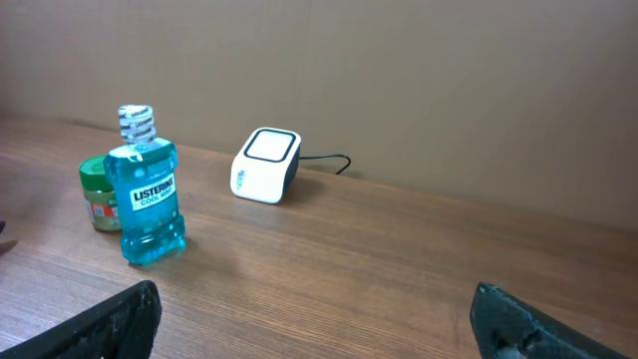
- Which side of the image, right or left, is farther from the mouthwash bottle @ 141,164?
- right
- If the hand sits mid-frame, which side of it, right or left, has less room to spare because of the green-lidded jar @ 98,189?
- left
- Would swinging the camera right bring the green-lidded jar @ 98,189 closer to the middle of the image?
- no
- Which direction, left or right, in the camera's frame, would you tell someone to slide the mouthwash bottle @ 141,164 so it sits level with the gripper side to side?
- right
